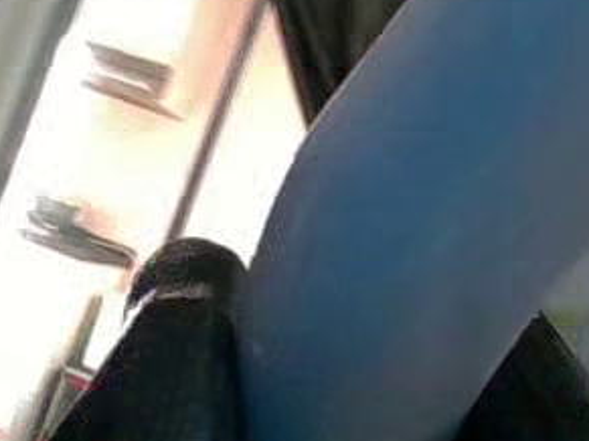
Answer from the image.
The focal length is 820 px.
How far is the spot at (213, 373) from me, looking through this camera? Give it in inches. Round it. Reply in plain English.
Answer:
The spot at (213, 373) appears at a camera distance of 3 in.
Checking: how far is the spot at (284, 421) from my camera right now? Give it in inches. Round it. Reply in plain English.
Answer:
The spot at (284, 421) is at a depth of 3 in.
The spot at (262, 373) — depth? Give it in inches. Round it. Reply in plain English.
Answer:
From where the picture was taken, the spot at (262, 373) is about 3 in away.
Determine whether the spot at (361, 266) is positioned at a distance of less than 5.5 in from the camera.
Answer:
yes
